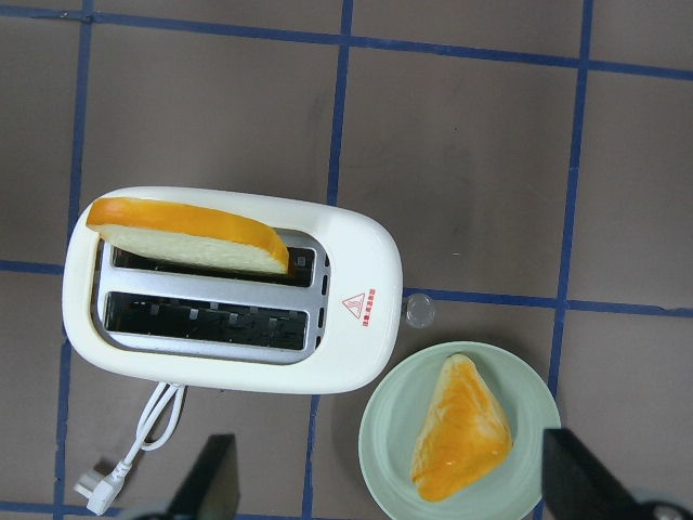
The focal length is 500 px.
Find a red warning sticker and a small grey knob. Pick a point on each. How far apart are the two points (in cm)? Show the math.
Red warning sticker: pixel (356, 304), depth: about 33.3 cm
Small grey knob: pixel (419, 311), depth: about 35.6 cm
Offset in the image plane: about 4.5 cm
Depth offset = 35.6 - 33.3 = 2.3 cm
Total distance = sqrt(offset in the image plane^2 + depth offset^2) = sqrt(4.5^2 + 2.3^2) = 5.1 cm
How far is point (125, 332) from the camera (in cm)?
33.3
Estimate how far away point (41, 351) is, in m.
0.486
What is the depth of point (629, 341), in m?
0.521
